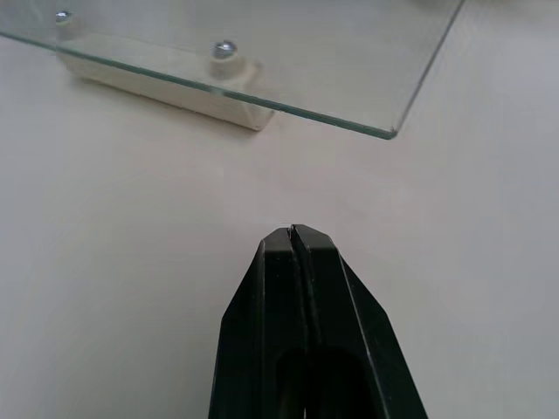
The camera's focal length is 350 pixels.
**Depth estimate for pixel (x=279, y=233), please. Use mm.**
87 millimeters

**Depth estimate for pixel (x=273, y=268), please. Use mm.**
70 millimeters

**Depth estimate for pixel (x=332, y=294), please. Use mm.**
64 millimeters

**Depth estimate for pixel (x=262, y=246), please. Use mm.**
77 millimeters

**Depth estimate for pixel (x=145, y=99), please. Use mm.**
193 millimeters

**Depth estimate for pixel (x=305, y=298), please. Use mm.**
65 millimeters

